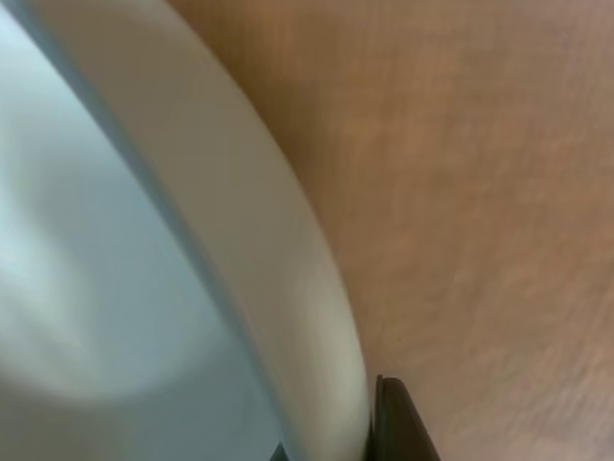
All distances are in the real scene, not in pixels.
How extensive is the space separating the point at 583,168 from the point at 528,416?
0.07 metres

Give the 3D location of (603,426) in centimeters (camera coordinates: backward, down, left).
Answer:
(-13.3, 5.0, -7.5)

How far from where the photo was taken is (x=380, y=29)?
0.370 ft

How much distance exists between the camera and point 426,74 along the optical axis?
113 mm

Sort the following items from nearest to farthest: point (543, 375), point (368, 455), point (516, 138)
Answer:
point (368, 455) < point (516, 138) < point (543, 375)

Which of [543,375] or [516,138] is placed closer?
[516,138]

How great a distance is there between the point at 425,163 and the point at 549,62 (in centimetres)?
3.3

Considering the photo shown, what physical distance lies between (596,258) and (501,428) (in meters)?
0.06

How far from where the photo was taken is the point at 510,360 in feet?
0.44

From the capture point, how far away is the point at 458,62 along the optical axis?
11.0 cm

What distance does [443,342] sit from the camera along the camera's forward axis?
13.9 centimetres

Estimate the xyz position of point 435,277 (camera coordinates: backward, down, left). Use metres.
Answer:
(-0.132, 0.011, -0.032)

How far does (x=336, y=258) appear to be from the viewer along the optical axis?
0.14 meters

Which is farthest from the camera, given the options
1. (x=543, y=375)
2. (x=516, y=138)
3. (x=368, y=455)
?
(x=543, y=375)

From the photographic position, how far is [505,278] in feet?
0.41

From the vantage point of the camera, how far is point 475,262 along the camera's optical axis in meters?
0.13

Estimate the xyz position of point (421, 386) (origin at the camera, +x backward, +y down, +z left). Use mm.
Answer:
(-147, 43, -32)

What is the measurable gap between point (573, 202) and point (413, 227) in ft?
0.12

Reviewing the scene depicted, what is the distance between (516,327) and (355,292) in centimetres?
4.1

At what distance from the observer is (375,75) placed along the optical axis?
0.384ft
